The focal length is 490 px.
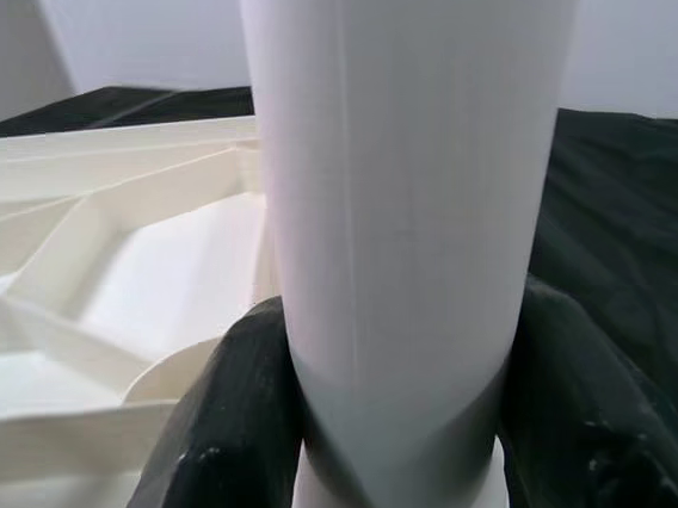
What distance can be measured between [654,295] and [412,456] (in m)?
0.293

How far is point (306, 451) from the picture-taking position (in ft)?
0.248

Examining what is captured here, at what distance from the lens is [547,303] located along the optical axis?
0.072m

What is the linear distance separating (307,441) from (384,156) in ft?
0.151

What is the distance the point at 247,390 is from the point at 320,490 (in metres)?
0.026

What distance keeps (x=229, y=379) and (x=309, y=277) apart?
0.062ft

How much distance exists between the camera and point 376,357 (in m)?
0.059

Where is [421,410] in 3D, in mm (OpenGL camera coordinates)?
(11, -21, -63)

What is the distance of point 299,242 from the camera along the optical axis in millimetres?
59

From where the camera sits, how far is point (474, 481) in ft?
0.243

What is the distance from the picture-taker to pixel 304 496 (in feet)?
0.264

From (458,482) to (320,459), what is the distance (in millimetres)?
21

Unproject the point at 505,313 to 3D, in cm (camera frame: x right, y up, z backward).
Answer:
(2.2, -0.8, -6.2)

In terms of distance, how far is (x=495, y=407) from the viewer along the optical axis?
0.071 m

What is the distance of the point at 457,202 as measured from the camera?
53mm

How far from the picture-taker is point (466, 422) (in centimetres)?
6.6

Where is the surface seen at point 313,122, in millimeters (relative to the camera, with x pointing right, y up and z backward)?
(-3, 15, -54)

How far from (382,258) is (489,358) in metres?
0.022
